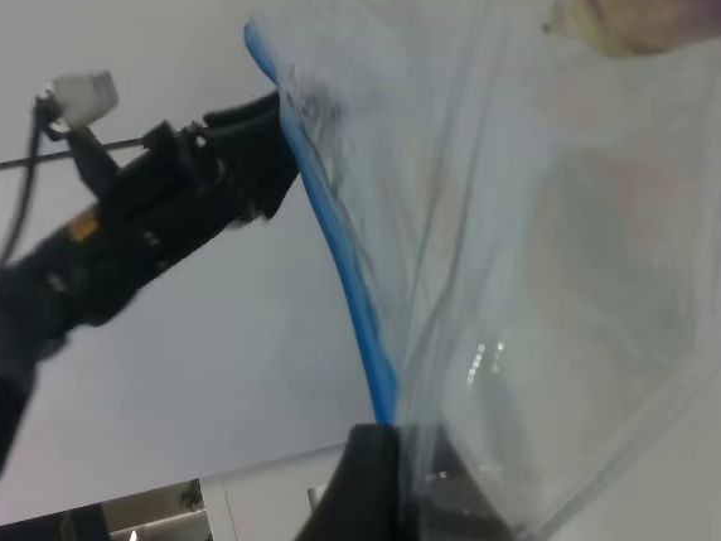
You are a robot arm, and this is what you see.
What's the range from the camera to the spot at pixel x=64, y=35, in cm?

I'd say 74.4 cm.

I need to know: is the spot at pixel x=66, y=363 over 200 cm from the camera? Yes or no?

no

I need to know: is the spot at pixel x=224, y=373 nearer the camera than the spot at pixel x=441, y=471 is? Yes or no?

no

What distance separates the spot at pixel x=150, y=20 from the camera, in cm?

That's 74.4 cm.

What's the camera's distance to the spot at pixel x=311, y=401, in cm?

The depth is 85.7 cm.

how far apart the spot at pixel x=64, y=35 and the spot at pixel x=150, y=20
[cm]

Approximately 8.2 cm.

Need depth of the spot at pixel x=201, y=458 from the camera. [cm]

I'd estimate 86.3 cm.

